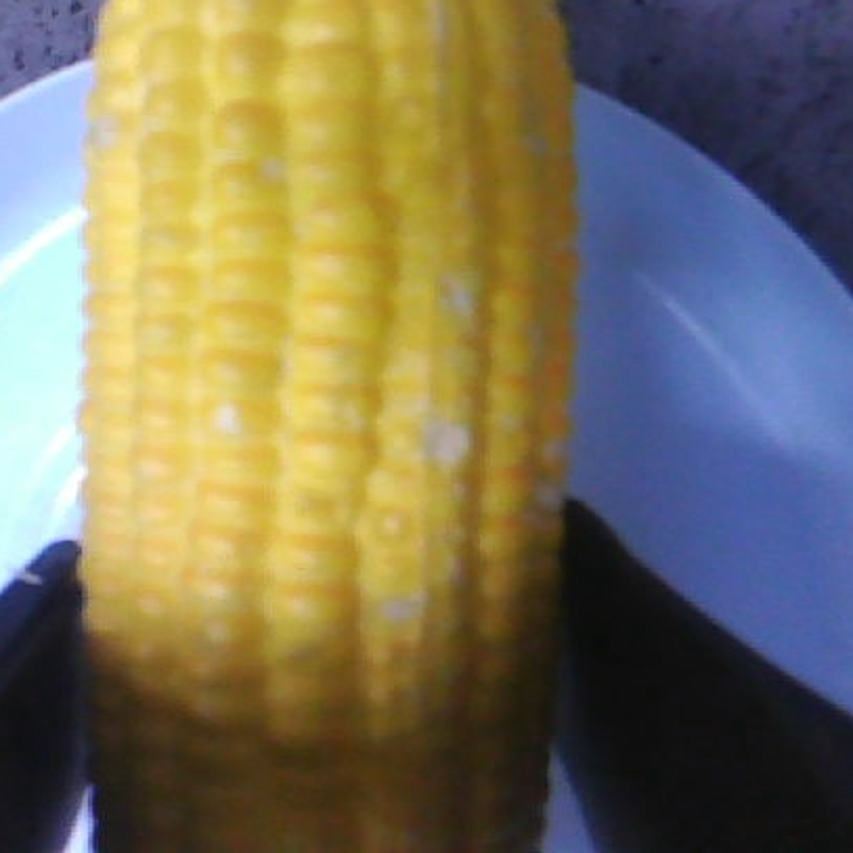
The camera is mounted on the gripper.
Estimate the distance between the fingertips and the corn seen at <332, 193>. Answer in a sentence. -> Right now, the corn seen at <332, 193> is 51 millimetres from the gripper tips.
